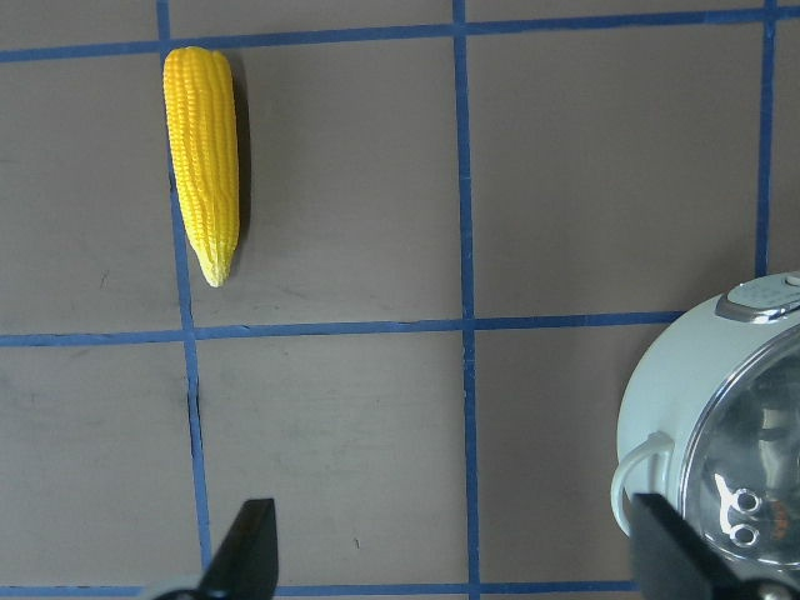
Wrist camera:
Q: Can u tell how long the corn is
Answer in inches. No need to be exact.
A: 7 inches
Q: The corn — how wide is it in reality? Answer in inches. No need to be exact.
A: 2 inches
